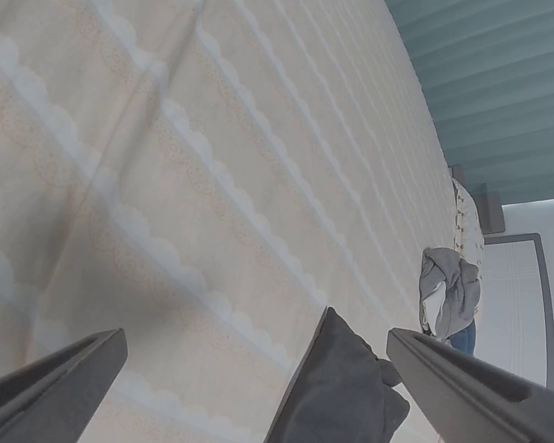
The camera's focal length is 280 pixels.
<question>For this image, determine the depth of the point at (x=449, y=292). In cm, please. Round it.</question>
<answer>65 centimetres</answer>
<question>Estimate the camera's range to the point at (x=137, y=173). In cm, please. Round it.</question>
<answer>16 centimetres</answer>
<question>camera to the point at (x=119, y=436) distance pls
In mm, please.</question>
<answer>133 millimetres</answer>
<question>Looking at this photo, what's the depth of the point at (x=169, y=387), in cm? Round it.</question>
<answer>16 centimetres</answer>
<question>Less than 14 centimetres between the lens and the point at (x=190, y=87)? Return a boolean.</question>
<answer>False</answer>
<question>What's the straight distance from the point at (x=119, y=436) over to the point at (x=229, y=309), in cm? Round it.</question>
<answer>11 centimetres</answer>
